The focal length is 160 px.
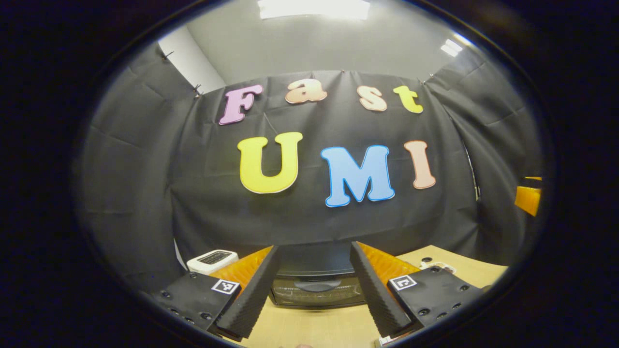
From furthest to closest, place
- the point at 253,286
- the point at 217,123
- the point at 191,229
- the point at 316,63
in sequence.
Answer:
the point at 316,63 > the point at 217,123 > the point at 191,229 > the point at 253,286

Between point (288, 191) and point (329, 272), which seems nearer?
point (329, 272)

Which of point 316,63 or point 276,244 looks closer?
point 276,244

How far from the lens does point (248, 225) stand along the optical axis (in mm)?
677

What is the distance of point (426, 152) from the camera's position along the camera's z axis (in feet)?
2.406

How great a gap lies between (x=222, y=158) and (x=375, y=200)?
0.837m

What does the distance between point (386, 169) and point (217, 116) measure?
1.131 metres

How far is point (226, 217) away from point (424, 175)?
43.25 inches

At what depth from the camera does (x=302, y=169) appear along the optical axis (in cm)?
73.0

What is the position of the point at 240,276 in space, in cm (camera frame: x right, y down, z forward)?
(-5.0, 8.0, 8.1)

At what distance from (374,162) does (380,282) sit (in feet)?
2.418

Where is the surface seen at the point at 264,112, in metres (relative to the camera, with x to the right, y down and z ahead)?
(-0.278, -0.451, 0.842)

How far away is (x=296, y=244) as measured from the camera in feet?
2.188

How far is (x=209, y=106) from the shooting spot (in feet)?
2.868

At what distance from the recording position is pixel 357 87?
86.1 cm

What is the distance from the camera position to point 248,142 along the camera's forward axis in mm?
773

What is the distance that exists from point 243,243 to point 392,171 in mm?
867

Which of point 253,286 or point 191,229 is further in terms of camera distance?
point 191,229

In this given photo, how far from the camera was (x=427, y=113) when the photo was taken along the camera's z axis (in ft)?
2.627

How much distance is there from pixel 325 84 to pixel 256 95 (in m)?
0.491

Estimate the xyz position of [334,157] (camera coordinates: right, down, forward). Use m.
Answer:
(0.120, -0.110, 0.738)

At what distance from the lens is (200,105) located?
885 mm

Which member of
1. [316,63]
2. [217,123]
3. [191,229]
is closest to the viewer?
[191,229]
